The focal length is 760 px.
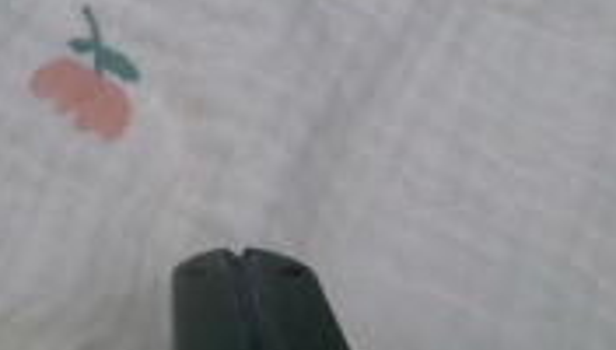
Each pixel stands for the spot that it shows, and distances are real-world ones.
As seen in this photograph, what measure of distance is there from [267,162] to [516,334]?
0.050 metres

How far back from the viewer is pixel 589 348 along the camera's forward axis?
5.20 inches

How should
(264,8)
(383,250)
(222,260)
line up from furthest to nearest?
(264,8) → (383,250) → (222,260)

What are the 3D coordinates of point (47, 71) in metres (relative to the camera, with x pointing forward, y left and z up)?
(0.132, 0.046, 0.019)

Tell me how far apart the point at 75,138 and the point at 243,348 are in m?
0.060

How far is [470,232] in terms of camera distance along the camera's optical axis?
138 mm

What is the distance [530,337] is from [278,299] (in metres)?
0.056

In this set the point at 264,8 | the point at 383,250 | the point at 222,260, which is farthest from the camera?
the point at 264,8

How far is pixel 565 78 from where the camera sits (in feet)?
0.530

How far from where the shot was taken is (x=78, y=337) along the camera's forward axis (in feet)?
0.358

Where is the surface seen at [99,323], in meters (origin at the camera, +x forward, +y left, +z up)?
(0.111, 0.032, -0.023)

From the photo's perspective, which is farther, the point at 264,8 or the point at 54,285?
the point at 264,8

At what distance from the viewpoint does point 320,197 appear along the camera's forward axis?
0.133m

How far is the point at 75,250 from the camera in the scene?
116 millimetres

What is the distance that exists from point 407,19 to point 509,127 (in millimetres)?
29

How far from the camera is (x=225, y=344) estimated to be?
0.083 m

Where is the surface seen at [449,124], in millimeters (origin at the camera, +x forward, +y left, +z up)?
(149, -25, 9)

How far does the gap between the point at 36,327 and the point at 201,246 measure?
0.097 feet

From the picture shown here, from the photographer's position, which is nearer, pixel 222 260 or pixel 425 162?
pixel 222 260

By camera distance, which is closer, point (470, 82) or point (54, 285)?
point (54, 285)

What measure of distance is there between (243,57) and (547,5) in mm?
66

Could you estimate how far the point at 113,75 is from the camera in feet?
0.444

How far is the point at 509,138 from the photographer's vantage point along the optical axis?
151 millimetres
